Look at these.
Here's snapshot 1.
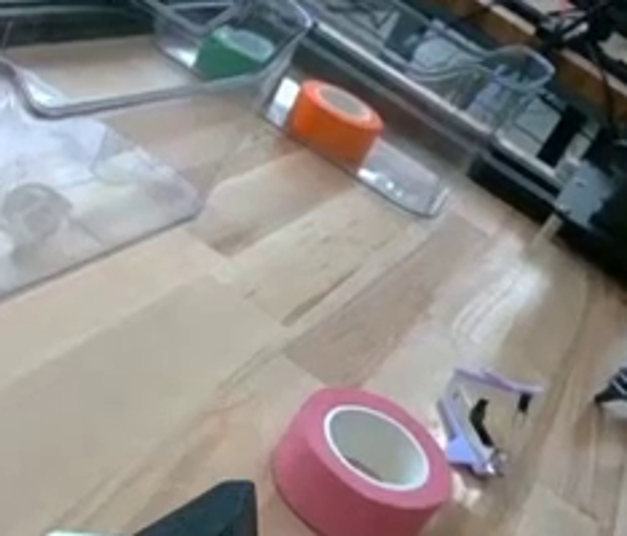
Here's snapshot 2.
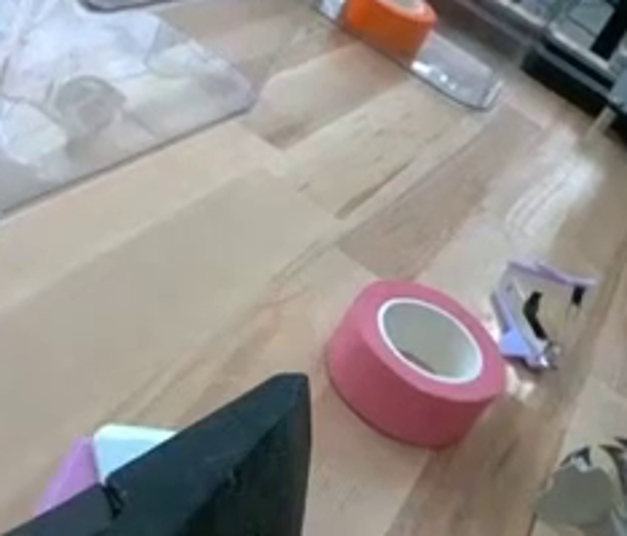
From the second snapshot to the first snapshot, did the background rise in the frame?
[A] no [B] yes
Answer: A
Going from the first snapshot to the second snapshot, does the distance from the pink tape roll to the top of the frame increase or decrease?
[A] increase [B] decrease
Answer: B
